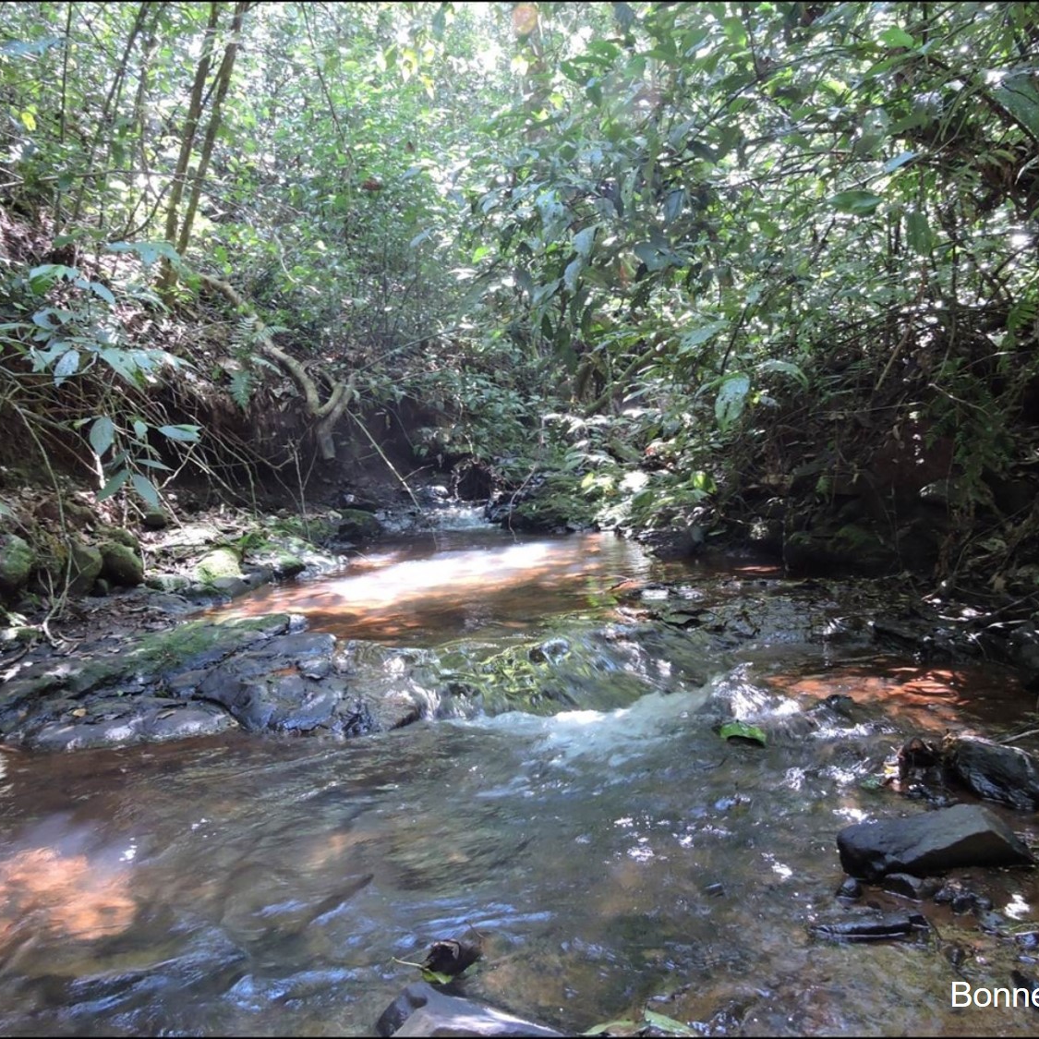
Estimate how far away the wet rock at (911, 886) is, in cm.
225.4
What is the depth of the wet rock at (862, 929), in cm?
209.3
